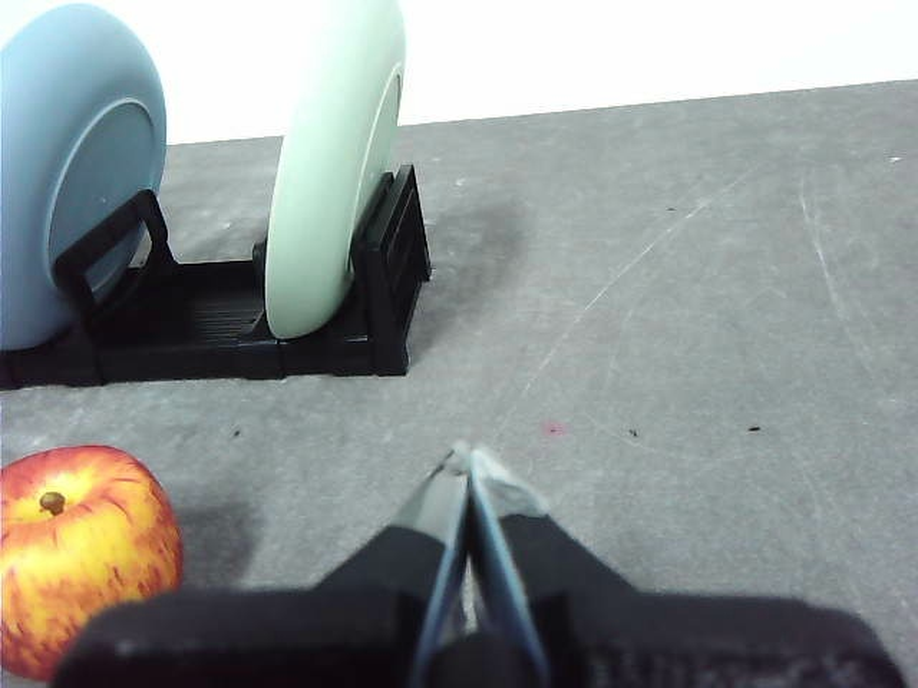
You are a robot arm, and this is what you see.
The apple lies roughly 0.144 m from the fingertips.
The plate located at 81,106 lies roughly 0.294 m from the fingertips.
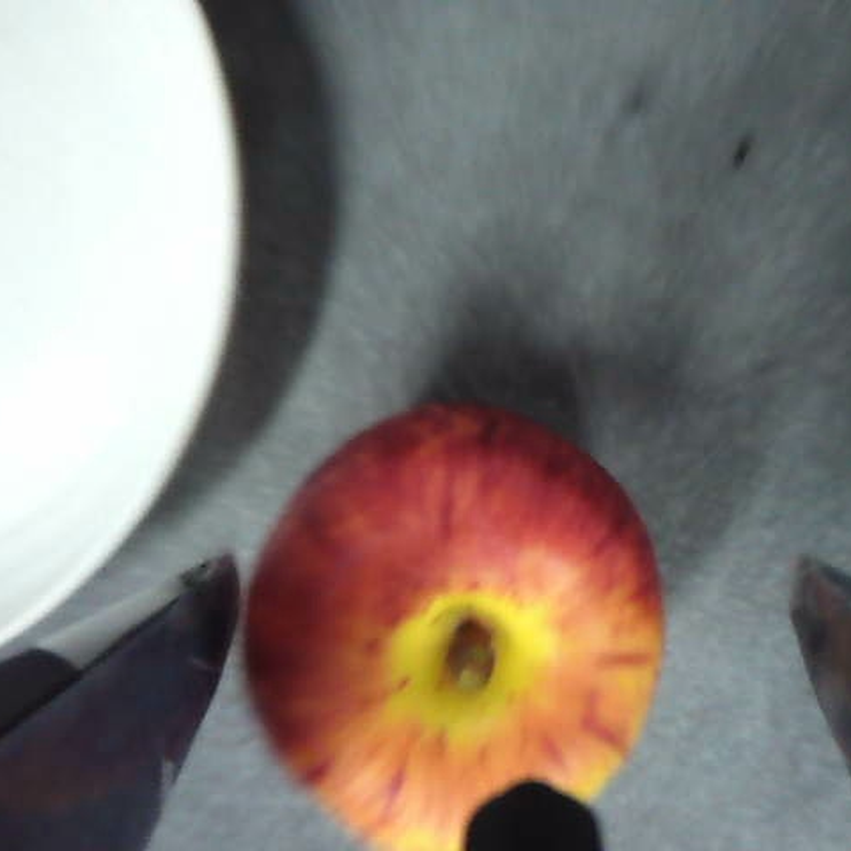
The plate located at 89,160 lies roughly 0.123 m from the fingertips.
The apple lies roughly 0.018 m from the fingertips.
